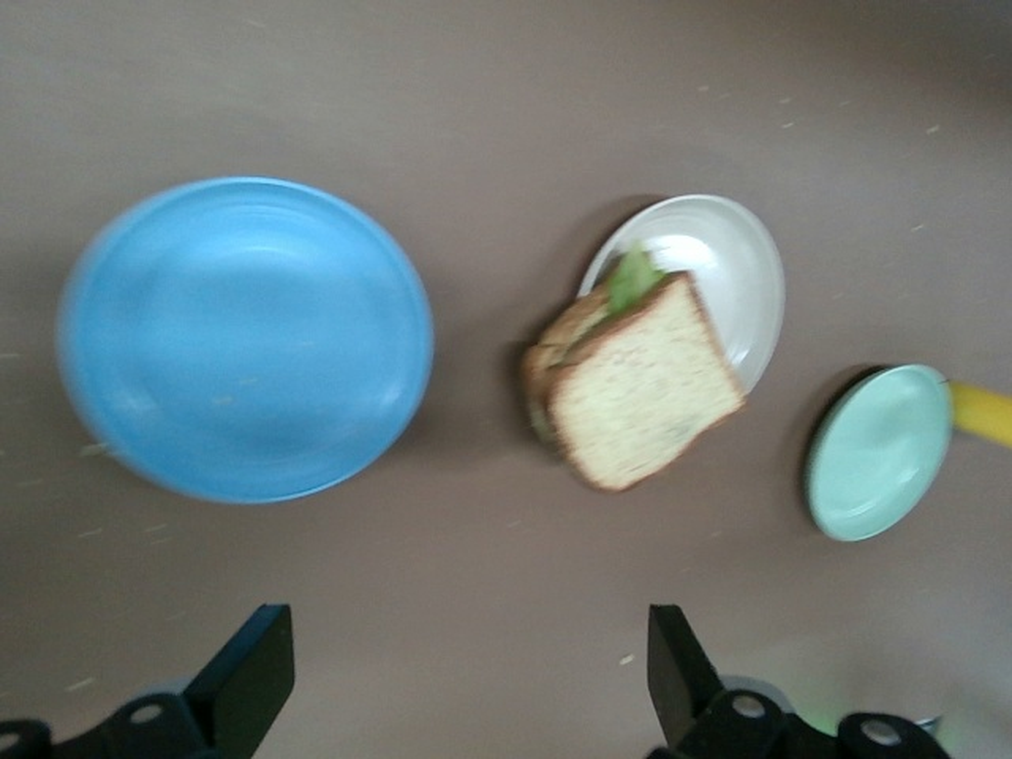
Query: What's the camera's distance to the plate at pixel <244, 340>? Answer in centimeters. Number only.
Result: 37.4
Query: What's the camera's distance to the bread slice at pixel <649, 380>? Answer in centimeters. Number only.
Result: 41.2
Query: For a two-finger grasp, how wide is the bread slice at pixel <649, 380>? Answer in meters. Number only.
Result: 0.132
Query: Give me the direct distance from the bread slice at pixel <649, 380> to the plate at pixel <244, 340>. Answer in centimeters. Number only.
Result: 26.0
